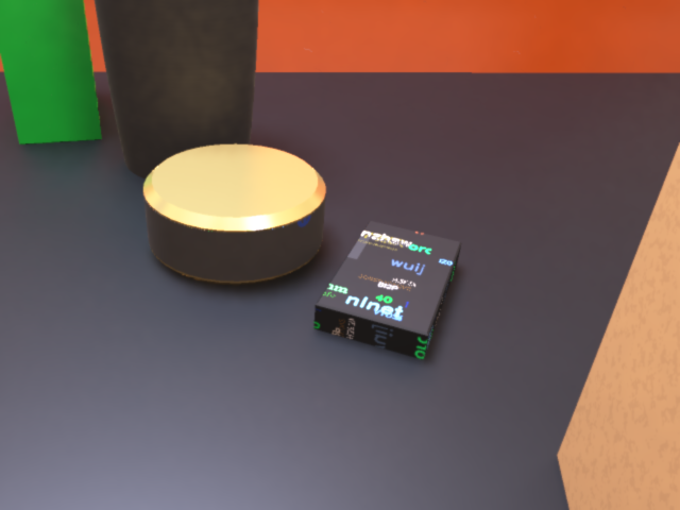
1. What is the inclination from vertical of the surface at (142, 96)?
4°
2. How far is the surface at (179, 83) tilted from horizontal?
87°
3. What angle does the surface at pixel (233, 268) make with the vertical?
0°
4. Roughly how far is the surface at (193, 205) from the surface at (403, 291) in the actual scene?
9.7 centimeters
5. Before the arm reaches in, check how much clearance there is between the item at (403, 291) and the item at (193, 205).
1.8 centimeters
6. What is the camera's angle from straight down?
57°
